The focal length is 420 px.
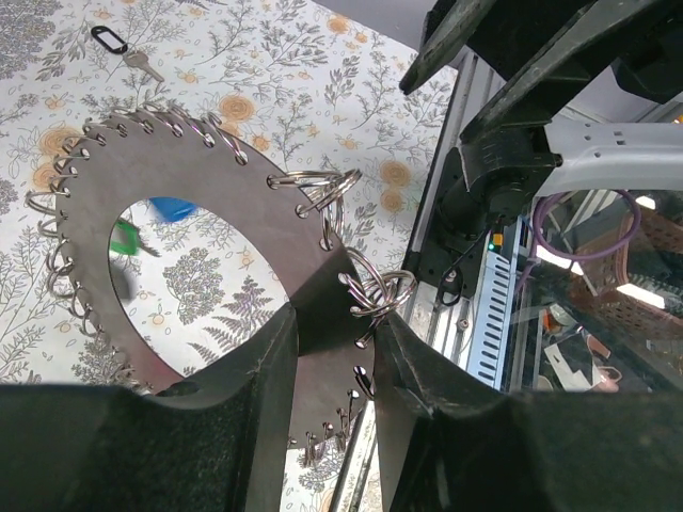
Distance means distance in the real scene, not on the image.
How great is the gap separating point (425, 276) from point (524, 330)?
0.129 metres

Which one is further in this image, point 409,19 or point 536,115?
point 409,19

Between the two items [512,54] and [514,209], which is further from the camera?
[514,209]

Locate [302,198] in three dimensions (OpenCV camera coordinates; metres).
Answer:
(-0.011, -0.017, 0.113)

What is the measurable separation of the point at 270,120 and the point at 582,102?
50.6cm

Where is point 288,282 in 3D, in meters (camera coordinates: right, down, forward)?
(-0.017, 0.006, 0.128)

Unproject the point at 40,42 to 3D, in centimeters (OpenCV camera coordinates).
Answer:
(-33.4, -24.2, 45.2)

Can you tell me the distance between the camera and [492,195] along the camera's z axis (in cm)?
37.8

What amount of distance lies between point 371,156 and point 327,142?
0.187 ft

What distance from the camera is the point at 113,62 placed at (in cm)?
46.6

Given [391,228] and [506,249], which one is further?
[506,249]

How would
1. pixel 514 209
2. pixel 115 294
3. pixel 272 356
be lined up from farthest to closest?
pixel 514 209, pixel 115 294, pixel 272 356

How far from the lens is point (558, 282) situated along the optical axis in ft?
1.652

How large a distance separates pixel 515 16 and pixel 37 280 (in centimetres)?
40.1

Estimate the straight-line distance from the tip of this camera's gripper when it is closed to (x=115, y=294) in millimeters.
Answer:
92

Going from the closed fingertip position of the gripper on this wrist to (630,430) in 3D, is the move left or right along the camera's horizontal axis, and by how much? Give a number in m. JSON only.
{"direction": "right", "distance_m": 0.026}

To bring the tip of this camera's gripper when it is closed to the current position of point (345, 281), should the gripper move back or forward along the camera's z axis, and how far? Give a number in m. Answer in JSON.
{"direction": "back", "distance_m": 0.030}

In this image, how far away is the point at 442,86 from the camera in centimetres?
59.7

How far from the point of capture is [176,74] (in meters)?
0.482

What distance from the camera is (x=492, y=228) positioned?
0.519 meters

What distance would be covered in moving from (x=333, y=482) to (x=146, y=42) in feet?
1.715

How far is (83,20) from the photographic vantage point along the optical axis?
480 mm

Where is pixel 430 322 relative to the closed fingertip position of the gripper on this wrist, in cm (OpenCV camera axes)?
(9.5, 4.6, 28.7)

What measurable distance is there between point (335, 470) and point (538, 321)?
281 mm

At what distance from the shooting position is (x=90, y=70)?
453 millimetres

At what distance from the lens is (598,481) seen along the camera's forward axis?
2.9cm

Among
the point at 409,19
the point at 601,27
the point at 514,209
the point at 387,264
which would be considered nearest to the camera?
the point at 601,27
